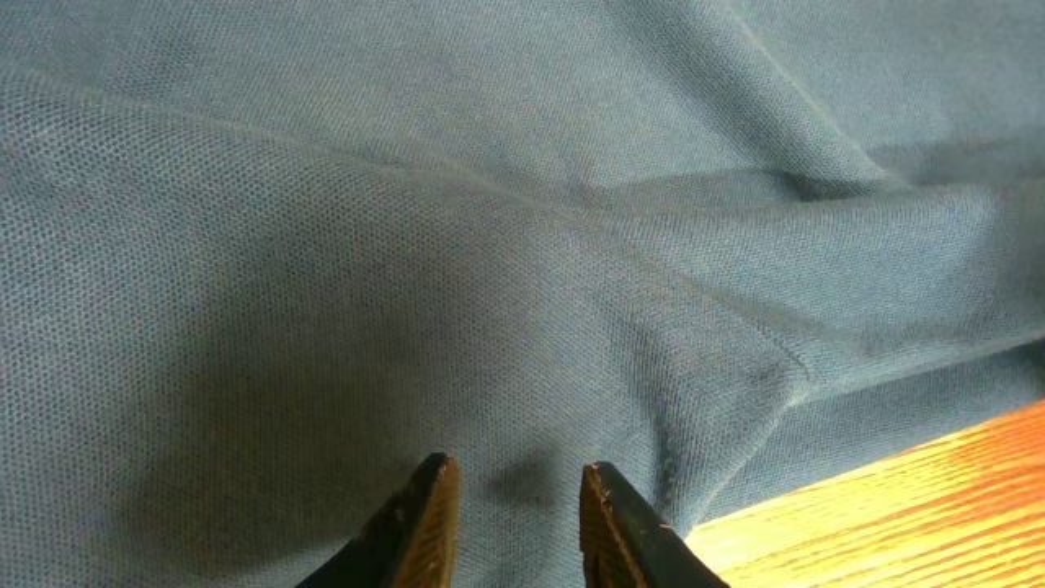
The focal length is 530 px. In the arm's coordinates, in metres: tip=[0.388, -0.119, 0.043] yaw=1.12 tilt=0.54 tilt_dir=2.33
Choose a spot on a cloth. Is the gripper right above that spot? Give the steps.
Cloth: at (542, 236)
Spot straight below the gripper: (495, 446)
Gap right in the image ≈ 0.011 m
Gap up in the image ≈ 0.049 m
Image right, in the arm's axes = (cos(yaw), sin(yaw)) = (cos(1.12), sin(1.12)) = (0.436, 0.900)
Image up, in the arm's axes = (-sin(yaw), cos(yaw)) = (-0.900, 0.436)
Move = gap right × image right + gap up × image up = 0.011 × (0.436, 0.900) + 0.049 × (-0.900, 0.436) = (-0.039, 0.031) m
Target = tip + move = (0.388, -0.119) + (-0.039, 0.031) = (0.349, -0.088) m
Length of the move = √((-0.039)² + 0.031²) = 0.050 m
Lined up (within 0.02 m)? 0.050 ≥ 0.02, so no
